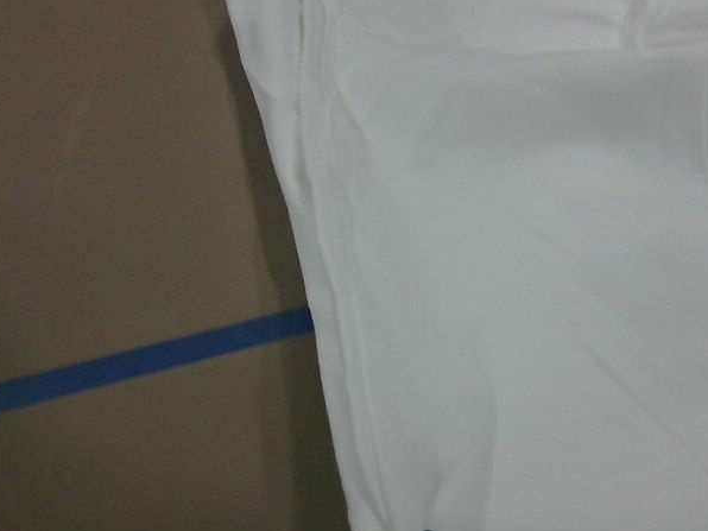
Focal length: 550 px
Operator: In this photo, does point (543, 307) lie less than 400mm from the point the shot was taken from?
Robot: Yep
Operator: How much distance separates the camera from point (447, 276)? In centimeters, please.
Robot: 21.3cm
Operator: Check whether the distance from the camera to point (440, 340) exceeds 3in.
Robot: Yep
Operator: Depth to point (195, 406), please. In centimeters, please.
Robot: 19.3cm
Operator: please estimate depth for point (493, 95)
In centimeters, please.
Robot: 23.9cm
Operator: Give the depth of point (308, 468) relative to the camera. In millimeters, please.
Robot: 188mm
